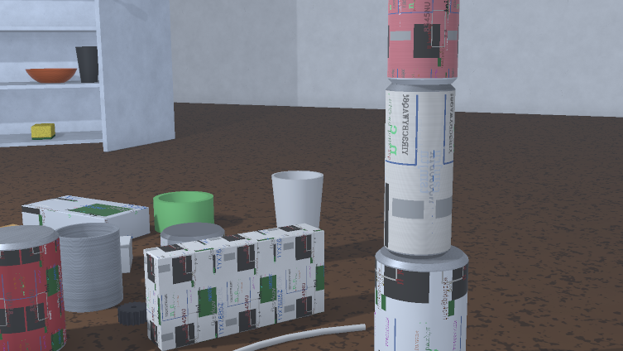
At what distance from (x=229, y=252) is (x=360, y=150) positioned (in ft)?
4.164

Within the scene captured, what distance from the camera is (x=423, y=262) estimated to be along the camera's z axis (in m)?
0.534

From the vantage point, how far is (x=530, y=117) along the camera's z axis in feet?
9.130

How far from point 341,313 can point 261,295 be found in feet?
0.310

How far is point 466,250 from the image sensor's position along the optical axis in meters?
0.955

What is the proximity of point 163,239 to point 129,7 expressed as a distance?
119.6 cm

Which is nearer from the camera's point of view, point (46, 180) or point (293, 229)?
point (293, 229)

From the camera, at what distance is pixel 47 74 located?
6.803 feet

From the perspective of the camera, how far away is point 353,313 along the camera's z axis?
730mm

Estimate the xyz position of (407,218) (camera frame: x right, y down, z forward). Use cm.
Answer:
(7.3, 3.3, 53.6)

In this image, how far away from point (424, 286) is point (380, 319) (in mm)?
52

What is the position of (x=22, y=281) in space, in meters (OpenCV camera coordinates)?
(-0.247, 0.091, 0.600)

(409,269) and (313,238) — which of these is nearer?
(409,269)

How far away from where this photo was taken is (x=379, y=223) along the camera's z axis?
1102 millimetres

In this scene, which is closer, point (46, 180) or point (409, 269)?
point (409, 269)

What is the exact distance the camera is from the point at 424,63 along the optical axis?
0.511m

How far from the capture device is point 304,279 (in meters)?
0.714
